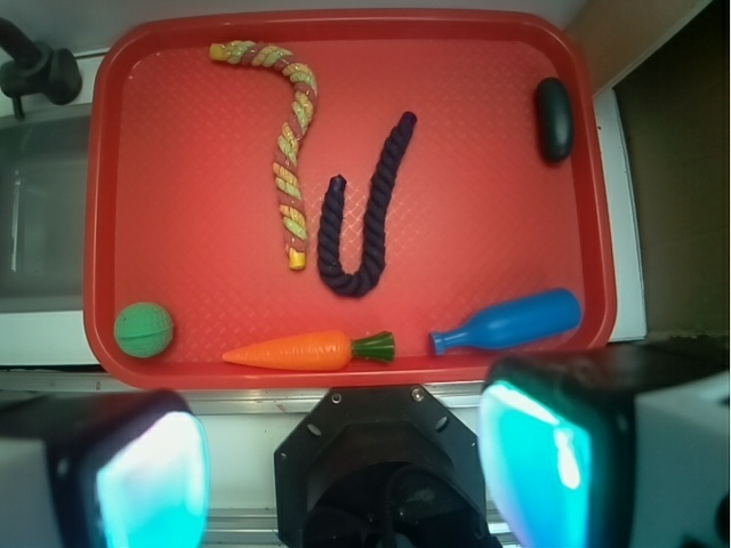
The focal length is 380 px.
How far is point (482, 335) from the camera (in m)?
0.27
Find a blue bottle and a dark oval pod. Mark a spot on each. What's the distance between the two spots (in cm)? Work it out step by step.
Blue bottle: at (507, 322), depth ≈ 27.0 cm
Dark oval pod: at (553, 120), depth ≈ 29.7 cm
Gap across the image ≈ 16.9 cm
Depth gap = 29.7 − 27.0 = 2.7 cm
Distance = √(gap across the image² + depth gap²) = √(16.9² + 2.7²) = 17.1 cm
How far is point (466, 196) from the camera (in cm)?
30.7
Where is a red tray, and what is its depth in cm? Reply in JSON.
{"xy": [343, 67], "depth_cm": 31.4}
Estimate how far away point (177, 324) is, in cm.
29.3
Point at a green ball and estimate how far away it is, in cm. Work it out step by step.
Pixel: (144, 331)
Edges: (114, 330), (173, 330)
Apparent span = 173 − 114 = 59 px
Actual span ≈ 4.3 cm
Depth = focal length × actual span / apparent span = 380 × 4.3 / 59 = 27.7 cm
